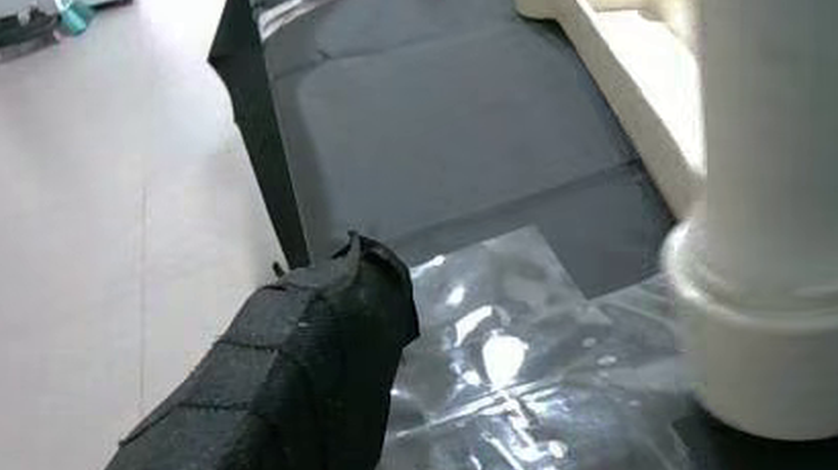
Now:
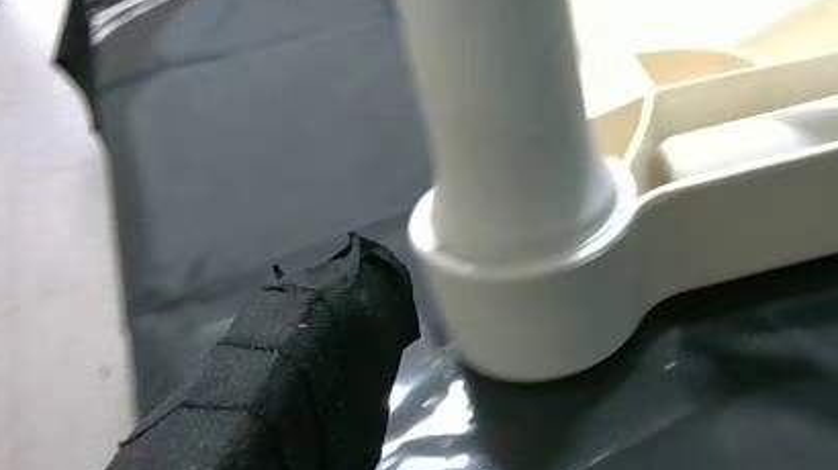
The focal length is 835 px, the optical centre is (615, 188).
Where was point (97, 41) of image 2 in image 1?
[266, 36]
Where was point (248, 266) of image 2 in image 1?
[417, 230]
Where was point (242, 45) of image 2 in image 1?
[393, 43]
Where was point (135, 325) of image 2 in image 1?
hidden
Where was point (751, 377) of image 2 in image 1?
out of view
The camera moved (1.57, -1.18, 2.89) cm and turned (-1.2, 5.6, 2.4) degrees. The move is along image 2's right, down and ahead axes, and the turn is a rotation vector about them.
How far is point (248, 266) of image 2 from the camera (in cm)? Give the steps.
Same point in image 1: (417, 230)
Lens distortion: small
Without the rotation = (417, 230) rotated by (1.2, -5.6, -2.4) degrees = (330, 224)
Disparity in x = 330 - 248 = 82 px
Pixels from centre = 330 - 615 = -285 px
Depth = (focal length · move right - pixels from centre · move ahead) / disparity = (835 · 1.57 - (-285) · 2.89) / 82 = (1310.95 - (-823.65)) / 82 = 2134.6 / 82 = 26.0 cm
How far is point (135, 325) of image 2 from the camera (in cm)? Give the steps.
Same point in image 1: hidden, so can't triangulate
Depth by eye ≈ 23.9 cm
